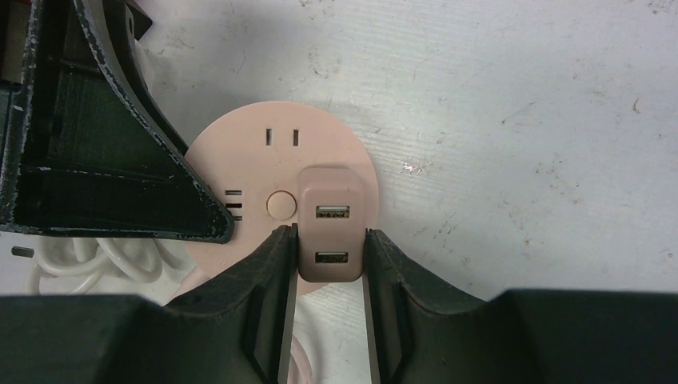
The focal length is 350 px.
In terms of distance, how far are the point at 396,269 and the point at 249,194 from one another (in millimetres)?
96

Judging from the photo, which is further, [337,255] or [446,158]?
[446,158]

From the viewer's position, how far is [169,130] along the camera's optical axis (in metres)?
0.18

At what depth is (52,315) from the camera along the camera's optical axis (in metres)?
0.03

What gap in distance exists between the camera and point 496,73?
0.20 meters

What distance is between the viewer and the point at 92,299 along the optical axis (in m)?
0.03

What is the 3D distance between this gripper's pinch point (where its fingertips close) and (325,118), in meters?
0.06

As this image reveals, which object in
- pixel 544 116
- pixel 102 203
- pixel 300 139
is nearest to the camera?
pixel 102 203

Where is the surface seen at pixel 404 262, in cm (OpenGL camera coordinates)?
(2.0, -2.1, -10.1)

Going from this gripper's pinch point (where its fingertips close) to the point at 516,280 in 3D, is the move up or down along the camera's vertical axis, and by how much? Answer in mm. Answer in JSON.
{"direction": "down", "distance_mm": 31}

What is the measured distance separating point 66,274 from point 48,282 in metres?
0.08

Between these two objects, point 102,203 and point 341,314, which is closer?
point 102,203

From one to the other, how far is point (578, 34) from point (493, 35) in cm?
4.4

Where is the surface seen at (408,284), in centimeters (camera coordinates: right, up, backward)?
(1.8, -2.3, -8.4)

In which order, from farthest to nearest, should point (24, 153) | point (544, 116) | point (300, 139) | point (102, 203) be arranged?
1. point (544, 116)
2. point (300, 139)
3. point (102, 203)
4. point (24, 153)

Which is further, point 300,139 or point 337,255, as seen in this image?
point 300,139

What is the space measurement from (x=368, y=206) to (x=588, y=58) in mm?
146

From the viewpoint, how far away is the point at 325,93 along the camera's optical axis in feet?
0.72

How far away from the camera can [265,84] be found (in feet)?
0.75

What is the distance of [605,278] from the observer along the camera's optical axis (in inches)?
7.08

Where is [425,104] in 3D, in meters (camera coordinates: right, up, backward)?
(0.053, 0.052, -0.205)

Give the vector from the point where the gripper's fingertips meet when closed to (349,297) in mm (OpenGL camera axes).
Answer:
(11, -45, -59)

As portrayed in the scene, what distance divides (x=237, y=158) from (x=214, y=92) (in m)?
0.09

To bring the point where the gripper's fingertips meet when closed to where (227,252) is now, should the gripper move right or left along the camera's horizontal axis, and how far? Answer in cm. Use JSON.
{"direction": "left", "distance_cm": 5.0}

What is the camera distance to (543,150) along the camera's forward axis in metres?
0.19

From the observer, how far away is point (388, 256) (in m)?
0.11

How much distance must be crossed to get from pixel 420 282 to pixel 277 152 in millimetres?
104
